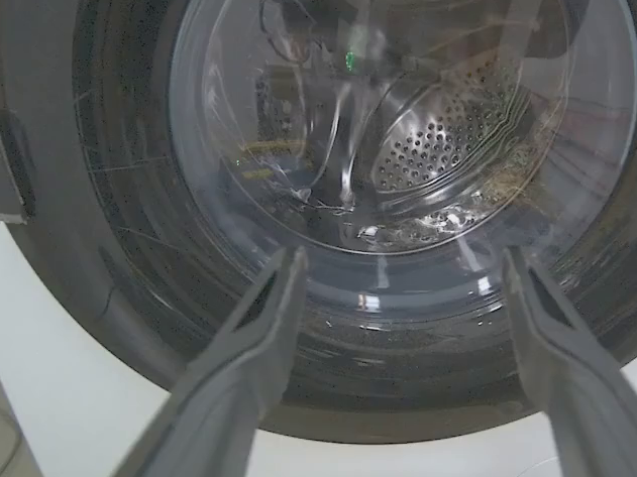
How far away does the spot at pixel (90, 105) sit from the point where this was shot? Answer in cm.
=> 29.8 centimeters
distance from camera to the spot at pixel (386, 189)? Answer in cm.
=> 37.9 centimeters
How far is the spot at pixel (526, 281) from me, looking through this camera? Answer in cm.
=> 8.7 centimeters
